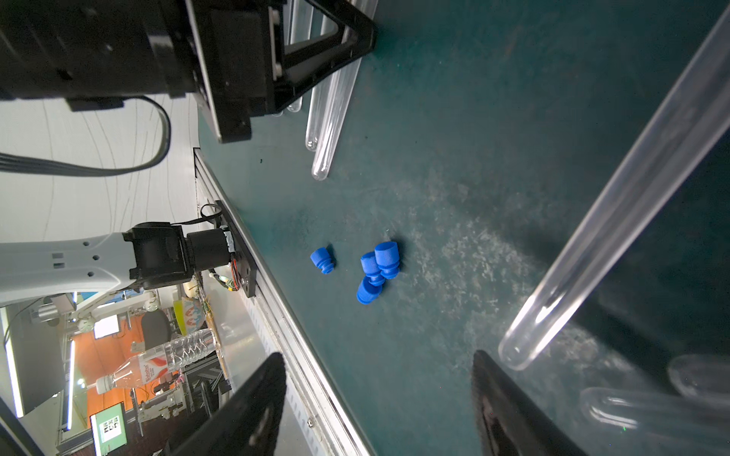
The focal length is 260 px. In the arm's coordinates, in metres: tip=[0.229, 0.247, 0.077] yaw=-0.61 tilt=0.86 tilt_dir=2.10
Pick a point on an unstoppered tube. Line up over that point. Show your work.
Unstoppered tube: pixel (616, 217)
Where the gripper would land: (466, 307)
Offset right in the picture ≈ 0.055 m
Offset up in the picture ≈ 0.052 m
Picture right, in the arm's axes = (cos(yaw), sin(yaw)) = (cos(-0.61), sin(-0.61)) = (0.820, -0.573)
Picture up, in the arm's axes = (-sin(yaw), cos(yaw)) = (0.573, 0.820)
Move = offset right · picture right + offset up · picture up = 0.055 · (0.820, -0.573) + 0.052 · (0.573, 0.820) = (0.075, 0.011) m
Target = tip + move = (0.229, 0.247) + (0.075, 0.011) = (0.304, 0.258) m
Length of the move = √(0.075² + 0.011²) = 0.076 m
Lined up before the move (within 0.02 m)? 0.076 ≥ 0.02, so no
